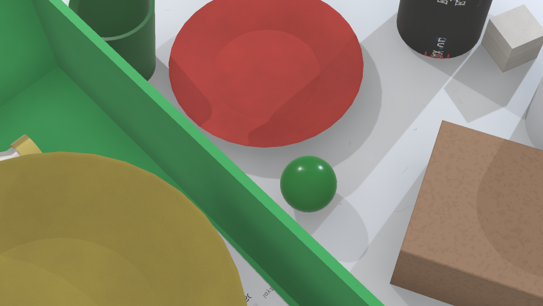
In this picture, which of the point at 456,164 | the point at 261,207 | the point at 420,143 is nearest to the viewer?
the point at 261,207

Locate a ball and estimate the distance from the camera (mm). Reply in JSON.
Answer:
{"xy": [308, 183], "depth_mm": 608}

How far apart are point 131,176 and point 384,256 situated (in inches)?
8.11

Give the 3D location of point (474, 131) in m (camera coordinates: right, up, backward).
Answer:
(0.145, 0.015, -0.600)

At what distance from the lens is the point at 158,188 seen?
527 millimetres

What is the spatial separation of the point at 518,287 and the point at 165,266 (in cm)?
22.8

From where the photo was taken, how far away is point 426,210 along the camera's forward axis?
571 millimetres

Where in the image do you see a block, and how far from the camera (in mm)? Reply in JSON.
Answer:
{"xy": [513, 38], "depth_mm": 677}

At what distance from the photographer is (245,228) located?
0.579 m

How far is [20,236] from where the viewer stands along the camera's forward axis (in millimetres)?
530

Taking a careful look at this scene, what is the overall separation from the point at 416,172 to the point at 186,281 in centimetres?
22.8

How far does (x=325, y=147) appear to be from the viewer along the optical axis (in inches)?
26.35

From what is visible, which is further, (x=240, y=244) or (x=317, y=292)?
(x=240, y=244)

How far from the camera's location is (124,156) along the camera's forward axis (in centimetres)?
66.4

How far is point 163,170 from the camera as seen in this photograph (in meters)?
0.656

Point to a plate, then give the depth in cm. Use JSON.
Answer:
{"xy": [265, 68], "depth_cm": 70.2}

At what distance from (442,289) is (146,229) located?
0.212 metres

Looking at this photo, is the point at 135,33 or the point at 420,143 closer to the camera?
the point at 135,33

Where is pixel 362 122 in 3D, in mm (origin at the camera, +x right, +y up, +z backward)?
(74, 25, -680)

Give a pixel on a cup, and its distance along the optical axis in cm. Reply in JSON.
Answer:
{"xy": [120, 21], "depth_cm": 69.6}

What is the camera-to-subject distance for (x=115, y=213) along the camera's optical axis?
0.531 m
